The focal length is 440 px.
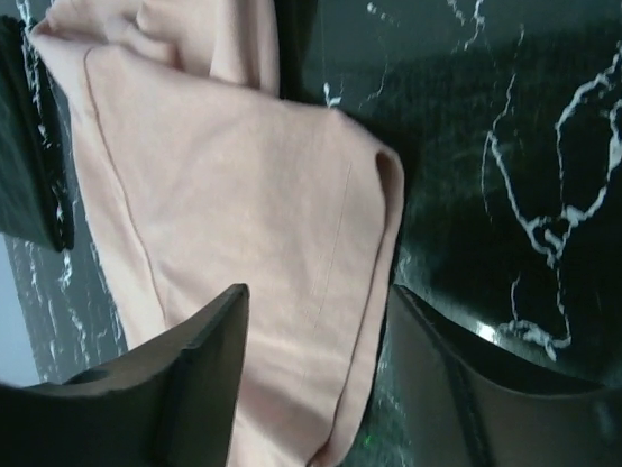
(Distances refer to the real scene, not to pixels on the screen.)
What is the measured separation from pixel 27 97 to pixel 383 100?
37.2 centimetres

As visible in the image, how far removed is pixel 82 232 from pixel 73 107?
12.2 centimetres

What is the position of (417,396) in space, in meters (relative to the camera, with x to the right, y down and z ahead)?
(0.026, 0.040, 0.105)

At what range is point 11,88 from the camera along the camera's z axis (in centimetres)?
38.5

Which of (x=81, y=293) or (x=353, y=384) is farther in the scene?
(x=81, y=293)

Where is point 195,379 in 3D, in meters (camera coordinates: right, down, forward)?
(-0.023, 0.029, 0.087)

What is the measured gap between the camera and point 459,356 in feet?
0.278

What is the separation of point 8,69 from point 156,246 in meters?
0.260

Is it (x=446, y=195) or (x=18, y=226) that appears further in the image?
(x=18, y=226)

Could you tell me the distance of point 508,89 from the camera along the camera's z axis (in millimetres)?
121

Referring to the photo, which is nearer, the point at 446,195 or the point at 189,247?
the point at 446,195

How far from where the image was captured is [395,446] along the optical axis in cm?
18.1

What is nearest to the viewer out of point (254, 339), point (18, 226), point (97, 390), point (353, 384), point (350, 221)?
point (97, 390)

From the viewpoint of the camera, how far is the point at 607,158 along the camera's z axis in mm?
108

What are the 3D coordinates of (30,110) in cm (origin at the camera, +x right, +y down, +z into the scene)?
(-24.8, -10.9, 39.2)

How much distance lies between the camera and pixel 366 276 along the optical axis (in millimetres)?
167

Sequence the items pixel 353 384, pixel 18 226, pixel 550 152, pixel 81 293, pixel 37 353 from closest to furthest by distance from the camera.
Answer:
pixel 550 152
pixel 353 384
pixel 81 293
pixel 18 226
pixel 37 353

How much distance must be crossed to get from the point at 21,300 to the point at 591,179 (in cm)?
70.3

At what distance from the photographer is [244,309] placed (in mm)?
138

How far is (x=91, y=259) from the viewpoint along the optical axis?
0.383 m

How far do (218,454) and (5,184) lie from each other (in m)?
0.474

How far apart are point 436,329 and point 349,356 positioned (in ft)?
0.290

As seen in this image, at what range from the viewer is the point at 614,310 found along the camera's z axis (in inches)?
4.50
